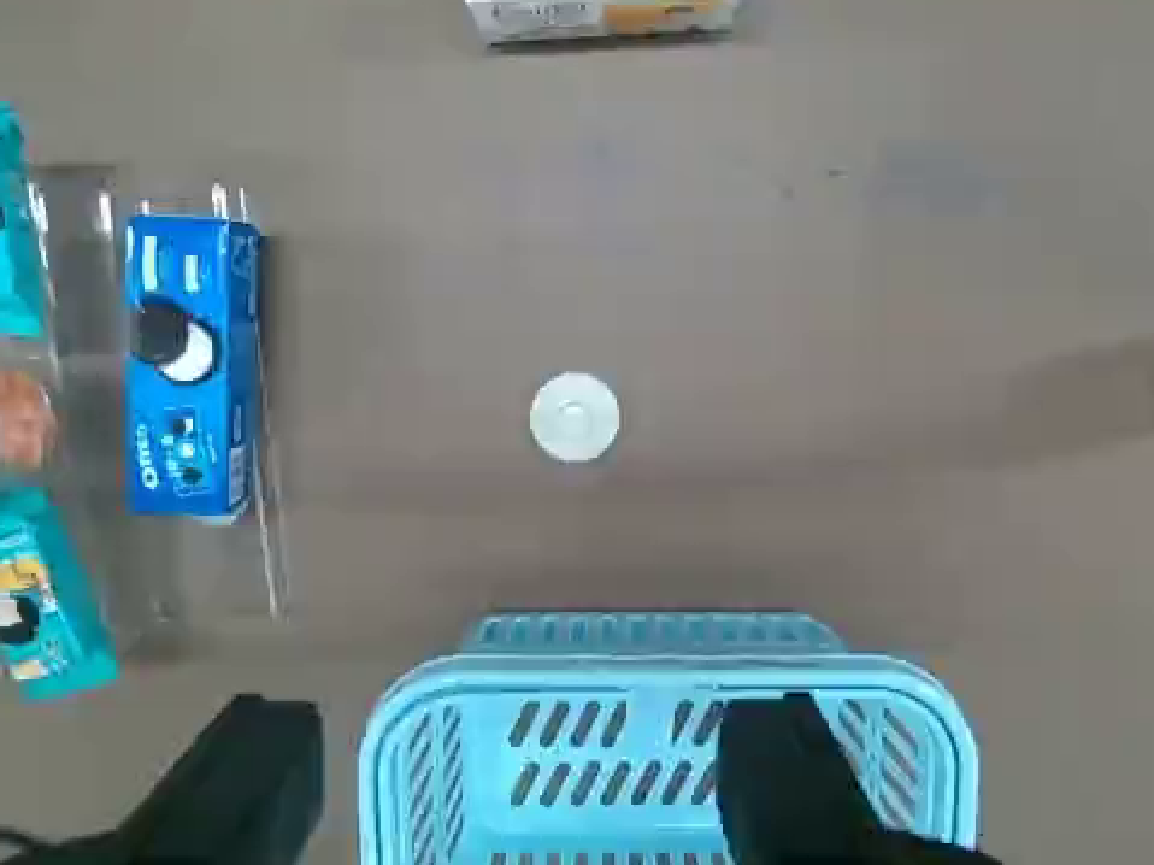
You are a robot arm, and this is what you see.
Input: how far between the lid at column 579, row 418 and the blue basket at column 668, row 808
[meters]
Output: Roughly 0.29 m.
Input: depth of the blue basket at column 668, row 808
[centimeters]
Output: Maybe 67 cm.
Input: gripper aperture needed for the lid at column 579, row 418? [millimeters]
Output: I'd say 62 mm.
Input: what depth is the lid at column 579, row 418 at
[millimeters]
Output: Around 630 mm.
